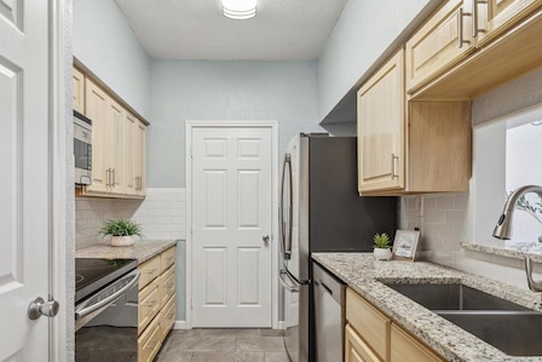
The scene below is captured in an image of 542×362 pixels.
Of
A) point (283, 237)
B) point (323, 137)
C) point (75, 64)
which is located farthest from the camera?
point (283, 237)

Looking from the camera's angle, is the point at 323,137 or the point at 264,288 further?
the point at 264,288

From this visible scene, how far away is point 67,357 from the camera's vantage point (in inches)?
47.8

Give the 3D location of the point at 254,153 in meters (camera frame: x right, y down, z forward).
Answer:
(-0.18, -0.28, 3.91)

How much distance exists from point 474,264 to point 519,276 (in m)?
0.30

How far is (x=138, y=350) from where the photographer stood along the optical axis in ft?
7.55

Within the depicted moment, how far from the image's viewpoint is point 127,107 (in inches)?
124

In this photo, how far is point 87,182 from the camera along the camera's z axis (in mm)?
1928

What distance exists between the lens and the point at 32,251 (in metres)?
1.03

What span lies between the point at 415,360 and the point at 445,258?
1122 mm

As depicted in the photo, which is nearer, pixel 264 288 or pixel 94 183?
pixel 94 183

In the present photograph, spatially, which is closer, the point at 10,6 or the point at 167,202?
the point at 10,6

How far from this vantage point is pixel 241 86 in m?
3.94

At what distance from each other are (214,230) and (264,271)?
66cm

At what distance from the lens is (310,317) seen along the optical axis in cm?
264

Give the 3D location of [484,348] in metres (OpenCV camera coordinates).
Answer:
(0.50, 0.40, 0.91)

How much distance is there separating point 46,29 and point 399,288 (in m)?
1.72

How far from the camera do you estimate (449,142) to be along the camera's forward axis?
1.97 m

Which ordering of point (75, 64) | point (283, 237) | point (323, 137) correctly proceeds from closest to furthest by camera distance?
point (75, 64), point (323, 137), point (283, 237)

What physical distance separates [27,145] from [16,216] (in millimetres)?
199

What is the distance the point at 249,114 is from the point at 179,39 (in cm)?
96

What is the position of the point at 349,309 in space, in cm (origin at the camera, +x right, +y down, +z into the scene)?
(37, 63, 184)

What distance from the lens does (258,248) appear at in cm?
385
